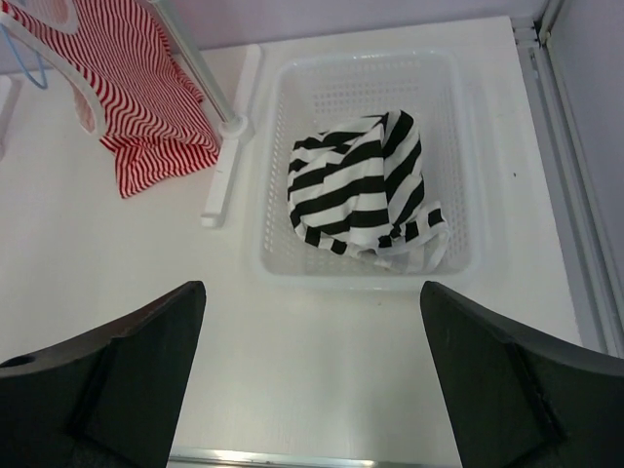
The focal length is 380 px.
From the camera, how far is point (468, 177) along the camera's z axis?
446 mm

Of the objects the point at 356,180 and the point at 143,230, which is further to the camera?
the point at 143,230

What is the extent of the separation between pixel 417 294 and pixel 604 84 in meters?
0.391

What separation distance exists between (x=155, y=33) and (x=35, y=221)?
0.386 metres

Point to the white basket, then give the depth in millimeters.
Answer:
[361, 60], 550 millimeters

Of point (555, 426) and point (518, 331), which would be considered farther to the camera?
point (518, 331)

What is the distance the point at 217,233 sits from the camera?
1.947ft

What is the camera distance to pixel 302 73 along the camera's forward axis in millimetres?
570

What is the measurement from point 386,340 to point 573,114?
452 millimetres

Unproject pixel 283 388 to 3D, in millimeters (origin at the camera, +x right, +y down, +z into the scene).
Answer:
(-42, 194, 491)

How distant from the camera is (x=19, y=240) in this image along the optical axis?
0.654 metres

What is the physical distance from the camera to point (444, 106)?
53.6cm

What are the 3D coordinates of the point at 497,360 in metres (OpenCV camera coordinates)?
(0.042, 0.028, 0.087)

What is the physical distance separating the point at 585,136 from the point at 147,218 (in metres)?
0.690

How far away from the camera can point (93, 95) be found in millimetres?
446

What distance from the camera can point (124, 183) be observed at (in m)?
0.647

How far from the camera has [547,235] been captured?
0.508 meters

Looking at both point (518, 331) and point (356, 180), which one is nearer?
point (518, 331)
